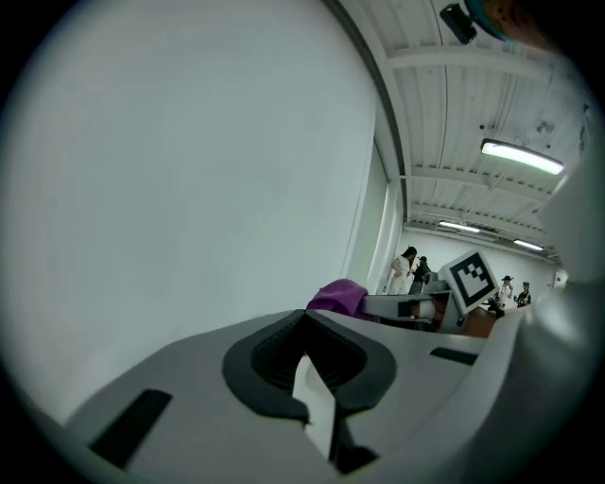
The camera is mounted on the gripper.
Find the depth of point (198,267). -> Estimated at 269 millimeters.
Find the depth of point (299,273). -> Estimated at 528 millimeters.
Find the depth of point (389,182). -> Estimated at 2189 millimeters.
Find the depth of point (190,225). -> Estimated at 241 millimeters.
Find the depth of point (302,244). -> Estimated at 514 millimeters.
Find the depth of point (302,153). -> Estimated at 421 millimeters.
